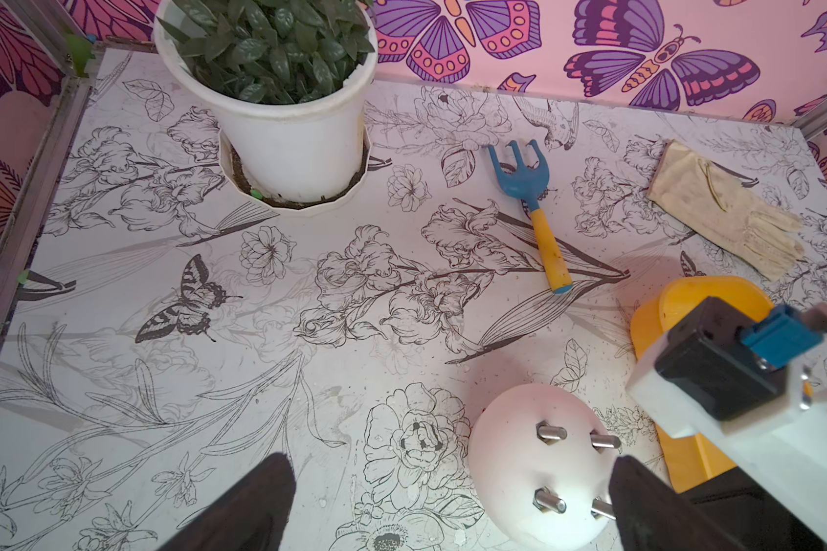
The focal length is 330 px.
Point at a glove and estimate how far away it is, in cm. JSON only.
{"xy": [692, 188], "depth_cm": 51.0}
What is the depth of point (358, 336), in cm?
34.4
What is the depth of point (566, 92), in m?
0.545
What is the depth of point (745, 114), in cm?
62.2
